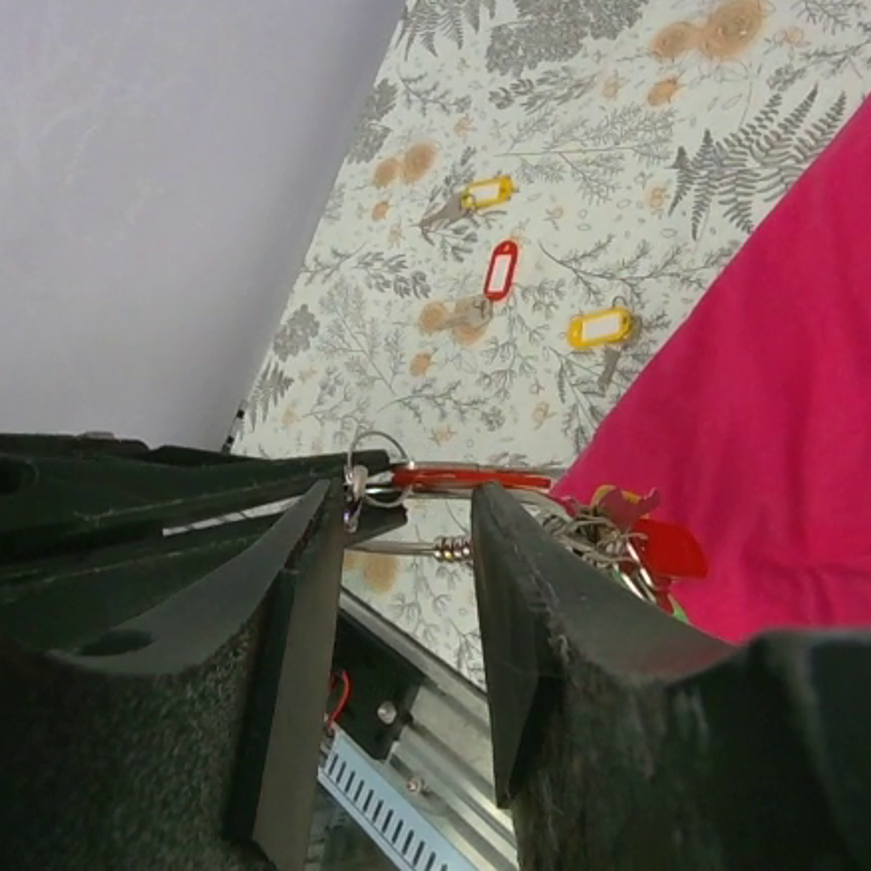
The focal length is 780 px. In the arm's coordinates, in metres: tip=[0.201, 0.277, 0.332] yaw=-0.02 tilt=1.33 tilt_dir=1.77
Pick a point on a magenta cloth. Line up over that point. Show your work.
Magenta cloth: pixel (836, 422)
Spot straight below the gripper: (865, 617)
Gap right in the picture ≈ 0.004 m
Gap up in the picture ≈ 0.094 m
Picture right, in the arm's axes = (cos(yaw), sin(yaw)) = (cos(-0.02), sin(-0.02)) = (1.000, -0.020)
Picture up, in the arm's axes = (-sin(yaw), cos(yaw)) = (0.020, 1.000)
Move = gap right * picture right + gap up * picture up = 0.004 * (1.000, -0.020) + 0.094 * (0.020, 1.000) = (0.006, 0.094) m
New position = tip + move = (0.201, 0.277) + (0.006, 0.094) = (0.207, 0.371) m
Distance to move = sqrt(0.006^2 + 0.094^2) = 0.094 m
Already lined up (within 0.02 m)? 0.094 >= 0.02, so no
